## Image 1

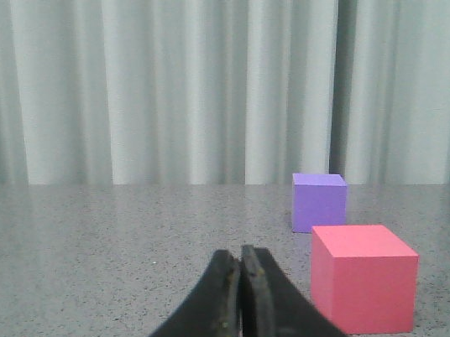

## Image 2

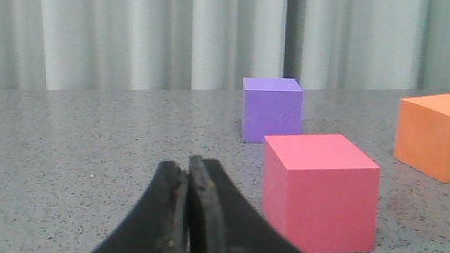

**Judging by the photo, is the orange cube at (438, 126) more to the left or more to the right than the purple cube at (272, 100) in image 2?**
Right.

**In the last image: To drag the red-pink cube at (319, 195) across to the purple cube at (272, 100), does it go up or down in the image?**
Up.

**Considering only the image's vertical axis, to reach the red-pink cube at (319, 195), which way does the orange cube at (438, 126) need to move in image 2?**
Down.

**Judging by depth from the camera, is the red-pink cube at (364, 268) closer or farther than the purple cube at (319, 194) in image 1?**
Closer.

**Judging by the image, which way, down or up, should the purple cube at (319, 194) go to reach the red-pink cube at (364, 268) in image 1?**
Down.

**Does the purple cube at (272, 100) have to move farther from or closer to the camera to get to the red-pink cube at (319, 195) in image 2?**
Closer.

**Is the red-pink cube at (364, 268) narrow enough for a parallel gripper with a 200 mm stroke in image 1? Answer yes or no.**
Yes.

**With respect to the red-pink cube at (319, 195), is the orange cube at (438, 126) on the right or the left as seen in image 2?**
Right.

